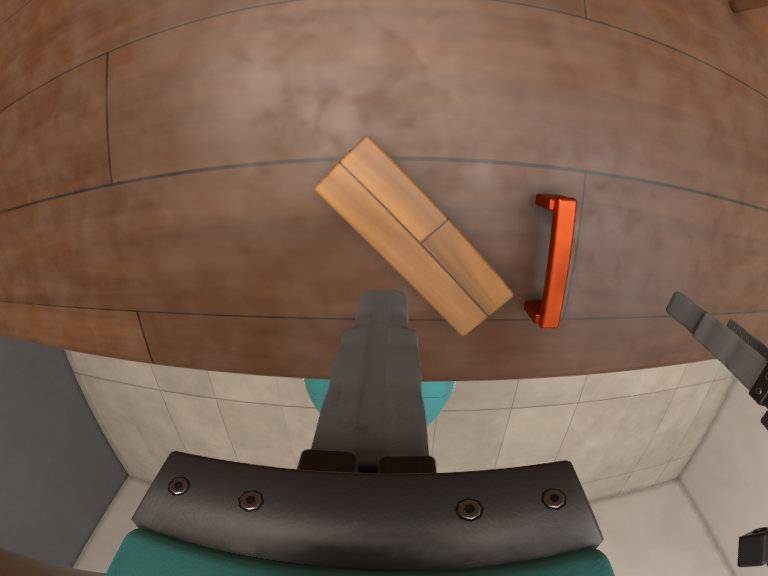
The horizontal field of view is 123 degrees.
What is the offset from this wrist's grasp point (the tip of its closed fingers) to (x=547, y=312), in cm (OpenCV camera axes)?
(13.3, 1.1, 10.1)

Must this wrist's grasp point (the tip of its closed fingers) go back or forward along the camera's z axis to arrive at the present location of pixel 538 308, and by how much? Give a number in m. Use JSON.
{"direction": "forward", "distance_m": 0.120}

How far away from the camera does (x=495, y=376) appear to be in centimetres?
33.9

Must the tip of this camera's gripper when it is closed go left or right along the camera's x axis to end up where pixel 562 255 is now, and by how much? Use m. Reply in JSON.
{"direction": "right", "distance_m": 0.138}

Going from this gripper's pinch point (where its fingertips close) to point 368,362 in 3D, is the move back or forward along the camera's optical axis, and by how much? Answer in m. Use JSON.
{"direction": "back", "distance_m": 0.058}

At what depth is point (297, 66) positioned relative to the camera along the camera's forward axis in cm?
23.8

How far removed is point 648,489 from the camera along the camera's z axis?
1531 mm

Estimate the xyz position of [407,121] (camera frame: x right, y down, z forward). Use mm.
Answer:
(18, -128, 253)

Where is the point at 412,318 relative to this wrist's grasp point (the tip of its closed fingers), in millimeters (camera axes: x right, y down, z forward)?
(26, 18, 148)

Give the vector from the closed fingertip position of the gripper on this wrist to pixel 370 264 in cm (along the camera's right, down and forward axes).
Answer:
(-1.1, -2.9, 13.1)

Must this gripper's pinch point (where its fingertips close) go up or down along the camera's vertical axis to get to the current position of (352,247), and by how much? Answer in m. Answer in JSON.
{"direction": "up", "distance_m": 0.042}

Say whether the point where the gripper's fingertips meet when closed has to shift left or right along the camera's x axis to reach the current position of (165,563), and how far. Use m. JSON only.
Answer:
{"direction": "left", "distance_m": 0.033}

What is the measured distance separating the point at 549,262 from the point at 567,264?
0.050ft

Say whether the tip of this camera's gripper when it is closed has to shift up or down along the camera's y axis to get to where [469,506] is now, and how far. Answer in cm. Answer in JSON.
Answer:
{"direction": "down", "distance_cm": 2.7}

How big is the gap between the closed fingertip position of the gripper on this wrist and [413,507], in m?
0.12

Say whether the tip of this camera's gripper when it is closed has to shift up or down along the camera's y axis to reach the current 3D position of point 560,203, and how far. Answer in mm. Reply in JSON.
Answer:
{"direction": "up", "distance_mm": 71}

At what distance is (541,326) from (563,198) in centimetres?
10.6

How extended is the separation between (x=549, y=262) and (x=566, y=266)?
0.048 ft

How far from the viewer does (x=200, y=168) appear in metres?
0.27

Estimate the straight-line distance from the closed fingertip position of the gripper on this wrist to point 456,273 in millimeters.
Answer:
134
